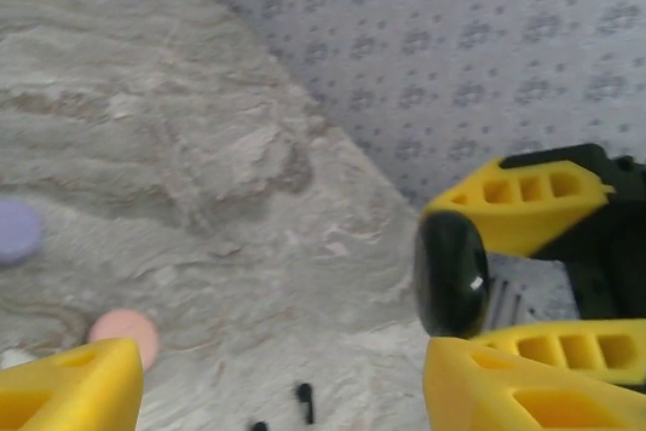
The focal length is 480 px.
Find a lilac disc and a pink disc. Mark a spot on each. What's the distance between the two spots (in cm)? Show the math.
Lilac disc: at (5, 228), depth ≈ 33.0 cm
Pink disc: at (117, 323), depth ≈ 33.3 cm
Difference across the image ≈ 10.3 cm
Depth difference = 33.3 - 33.0 = 0.3 cm
Straight-line distance = √(difference across the image² + depth difference²) = √(10.3² + 0.3²) = 10.3 cm
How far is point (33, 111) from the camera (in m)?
0.429
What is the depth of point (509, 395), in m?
0.069
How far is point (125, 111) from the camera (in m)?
0.500
